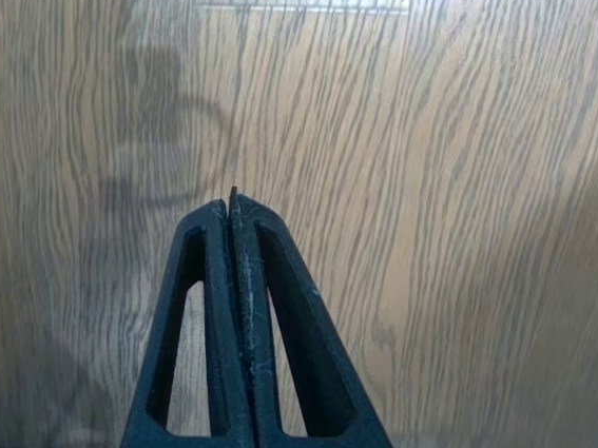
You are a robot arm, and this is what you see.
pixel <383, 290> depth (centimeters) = 49
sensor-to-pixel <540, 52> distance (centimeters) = 45
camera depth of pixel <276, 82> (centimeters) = 43
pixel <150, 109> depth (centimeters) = 42
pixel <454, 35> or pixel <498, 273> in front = pixel <454, 35>
